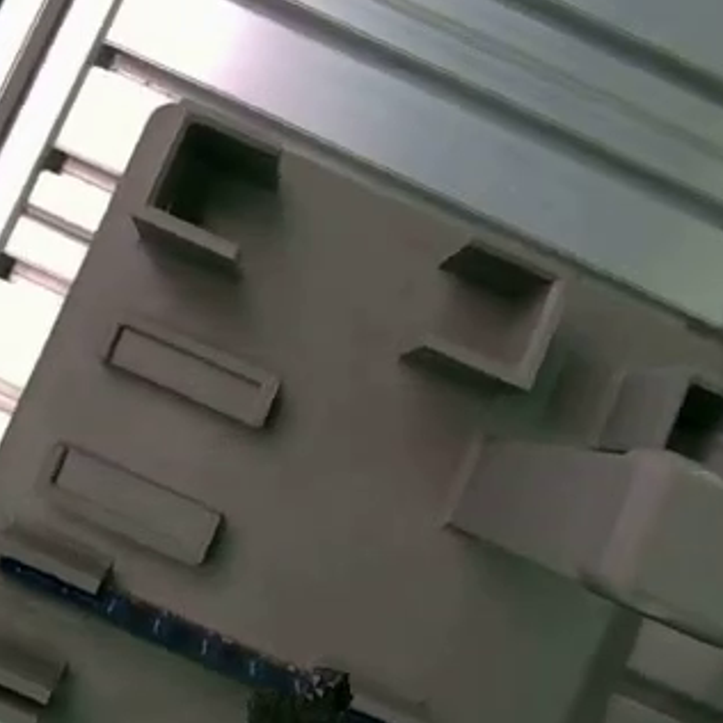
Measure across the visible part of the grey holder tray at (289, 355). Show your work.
True span ≈ 20.6 cm
Edge pixels: (31, 380), (605, 633)
Apparent span = √((605 - 31)² + (633 - 380)²) = 627 px
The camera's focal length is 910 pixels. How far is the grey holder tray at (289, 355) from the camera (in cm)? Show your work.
Depth = focal length × true span / apparent span = 910 × 20.6 / 627 = 29.9 cm
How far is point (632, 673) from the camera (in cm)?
30.6
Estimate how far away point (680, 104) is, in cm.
31.2
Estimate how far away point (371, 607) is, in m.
0.296
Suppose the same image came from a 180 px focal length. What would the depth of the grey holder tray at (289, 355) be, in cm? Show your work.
Depth = focal length × true span / apparent span = 180 × 20.6 / 627 = 5.9 cm
